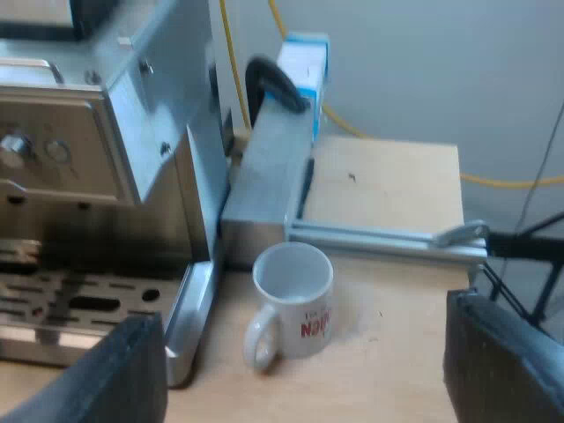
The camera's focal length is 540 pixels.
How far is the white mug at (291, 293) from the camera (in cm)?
57.8
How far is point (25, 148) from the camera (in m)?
0.389
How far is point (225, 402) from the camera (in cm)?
54.7
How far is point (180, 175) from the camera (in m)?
0.539
